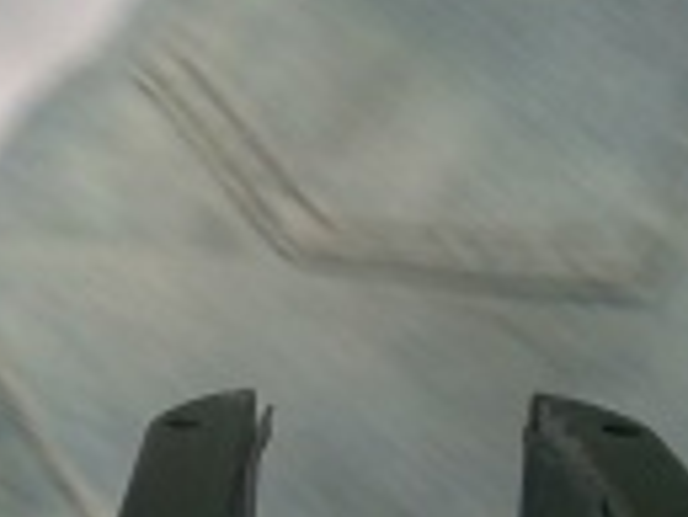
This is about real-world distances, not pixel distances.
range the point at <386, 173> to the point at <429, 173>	0.7 centimetres.
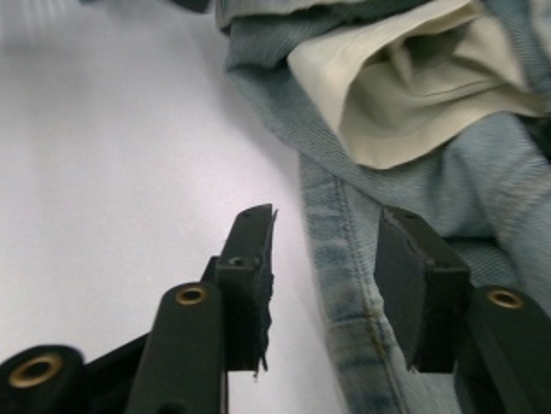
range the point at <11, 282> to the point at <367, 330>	14.9 centimetres.
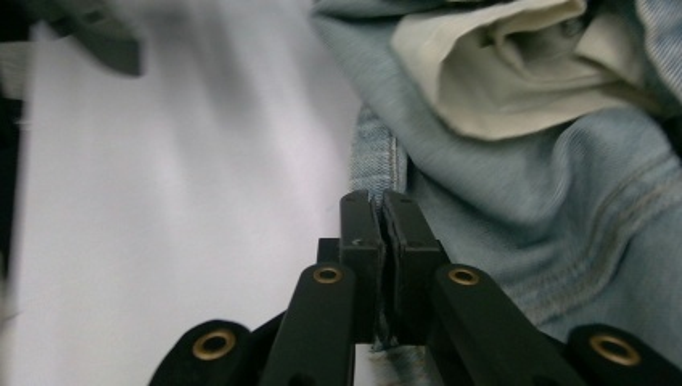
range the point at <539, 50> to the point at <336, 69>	9.7 centimetres.
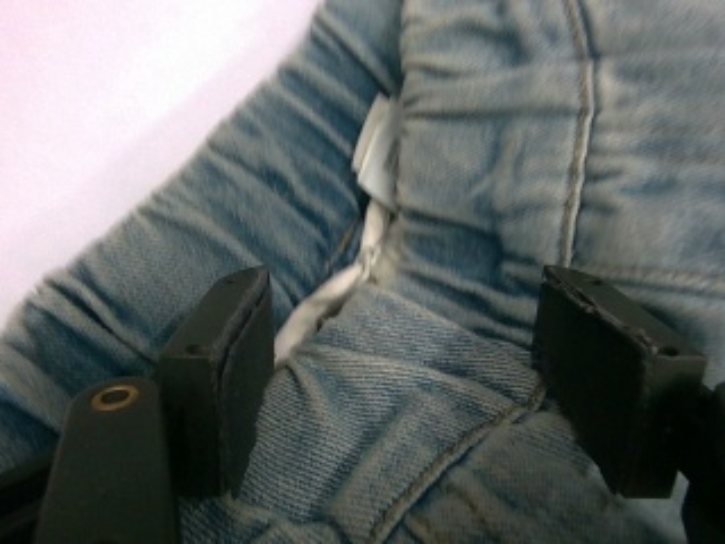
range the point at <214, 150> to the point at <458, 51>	7.4 centimetres.
